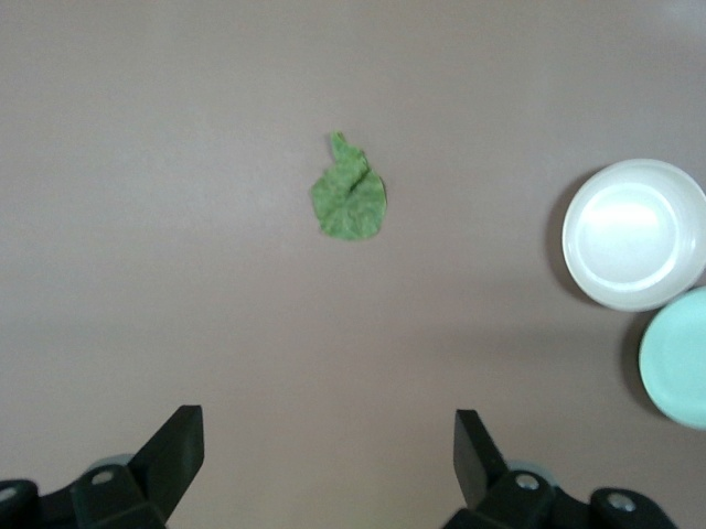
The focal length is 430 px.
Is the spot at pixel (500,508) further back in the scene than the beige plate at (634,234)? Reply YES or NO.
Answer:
NO.
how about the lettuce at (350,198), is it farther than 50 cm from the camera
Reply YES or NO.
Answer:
YES.
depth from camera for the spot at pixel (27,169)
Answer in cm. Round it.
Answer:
Approximately 61 cm.
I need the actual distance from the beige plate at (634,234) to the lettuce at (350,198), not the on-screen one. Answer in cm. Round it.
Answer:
approx 39 cm
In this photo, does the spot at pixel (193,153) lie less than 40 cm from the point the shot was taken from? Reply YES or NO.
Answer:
NO.
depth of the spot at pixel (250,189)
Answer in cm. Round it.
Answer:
Its depth is about 60 cm.
